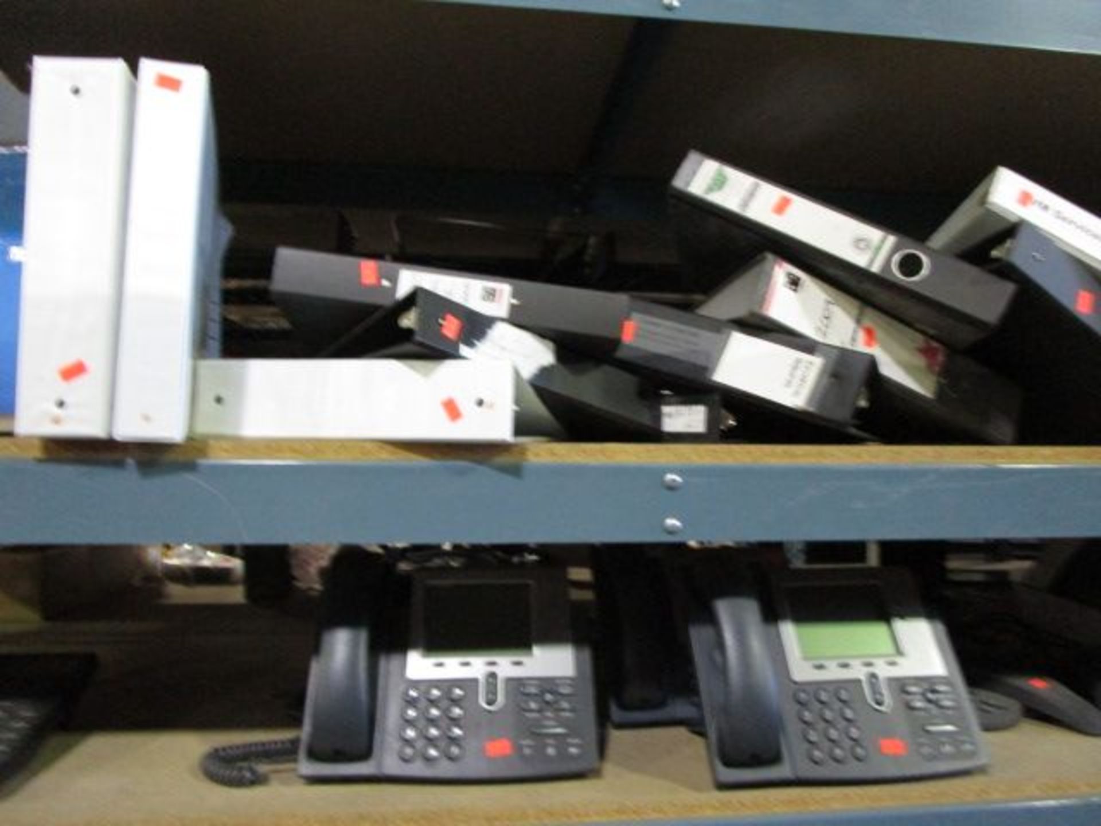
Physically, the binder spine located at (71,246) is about 28.1 centimetres in length.
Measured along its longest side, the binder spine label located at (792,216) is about 19.2 centimetres.
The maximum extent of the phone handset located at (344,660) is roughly 18.4 centimetres.
